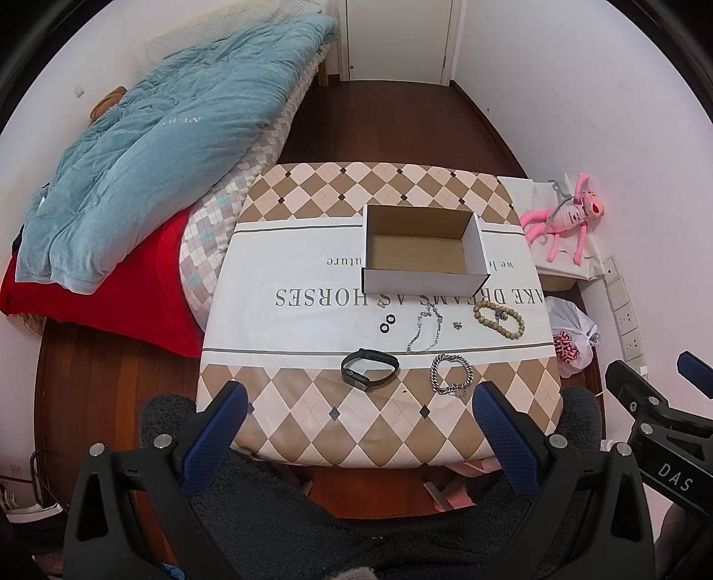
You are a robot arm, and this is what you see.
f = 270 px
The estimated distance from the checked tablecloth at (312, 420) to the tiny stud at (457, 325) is 24.8 cm.
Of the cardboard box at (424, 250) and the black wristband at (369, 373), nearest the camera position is the black wristband.
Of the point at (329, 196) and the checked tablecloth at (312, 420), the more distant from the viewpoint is the point at (329, 196).
